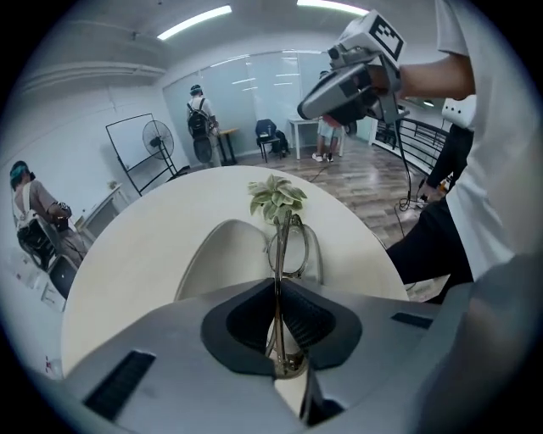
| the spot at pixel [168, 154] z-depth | 2.06 meters. |
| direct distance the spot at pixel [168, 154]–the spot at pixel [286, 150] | 2.61 meters. |
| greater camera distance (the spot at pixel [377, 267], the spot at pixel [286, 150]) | The spot at pixel [286, 150]. |
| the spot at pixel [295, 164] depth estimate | 2.28 meters. |
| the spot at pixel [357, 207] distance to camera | 1.31 meters. |
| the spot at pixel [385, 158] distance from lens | 2.14 meters. |
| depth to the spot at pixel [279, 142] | 2.45 meters. |
